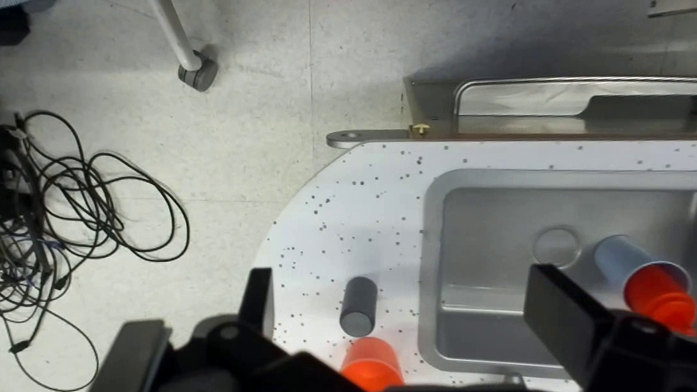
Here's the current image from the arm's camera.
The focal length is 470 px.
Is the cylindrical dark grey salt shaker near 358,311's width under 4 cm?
yes
